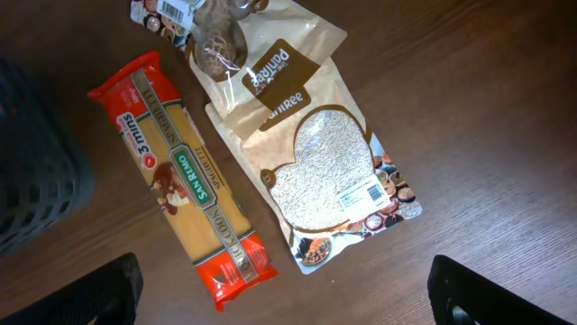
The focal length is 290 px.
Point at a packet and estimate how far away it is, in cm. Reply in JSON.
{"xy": [137, 95], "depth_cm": 34.2}
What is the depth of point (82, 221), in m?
0.395
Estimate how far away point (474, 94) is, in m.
0.328
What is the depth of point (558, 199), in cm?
32.1
